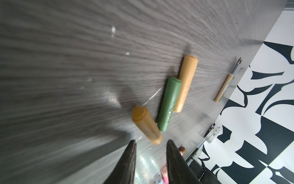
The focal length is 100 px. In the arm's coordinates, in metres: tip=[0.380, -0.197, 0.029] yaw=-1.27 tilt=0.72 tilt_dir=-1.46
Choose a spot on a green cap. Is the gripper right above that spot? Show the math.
Green cap: at (169, 103)
Spot straight below the gripper: (139, 134)
Error right in the image ≈ 0.027 m
Error up in the image ≈ 0.032 m
Image right, in the arm's axes = (cos(yaw), sin(yaw)) = (cos(-1.27), sin(-1.27)) = (0.296, -0.955)
Image up, in the arm's axes = (-sin(yaw), cos(yaw)) = (0.955, 0.296)
Move = error right × image right + error up × image up = 0.027 × (0.296, -0.955) + 0.032 × (0.955, 0.296) = (0.039, -0.016) m
Target = tip + move = (0.380, -0.197) + (0.039, -0.016) = (0.419, -0.213) m
Length of the move = √(0.039² + (-0.016)²) = 0.042 m
Lined up (within 0.02 m)? 0.042 ≥ 0.02, so no
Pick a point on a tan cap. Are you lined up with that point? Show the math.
Tan cap: at (186, 83)
Spot straight below the gripper: (139, 134)
Error right in the image ≈ 0.046 m
Error up in the image ≈ 0.045 m
Image right, in the arm's axes = (cos(yaw), sin(yaw)) = (cos(-1.27), sin(-1.27)) = (0.296, -0.955)
Image up, in the arm's axes = (-sin(yaw), cos(yaw)) = (0.955, 0.296)
Move = error right × image right + error up × image up = 0.046 × (0.296, -0.955) + 0.045 × (0.955, 0.296) = (0.057, -0.031) m
Target = tip + move = (0.380, -0.197) + (0.057, -0.031) = (0.437, -0.228) m
Length of the move = √(0.057² + (-0.031)²) = 0.065 m
Lined up (within 0.02 m)? 0.065 ≥ 0.02, so no
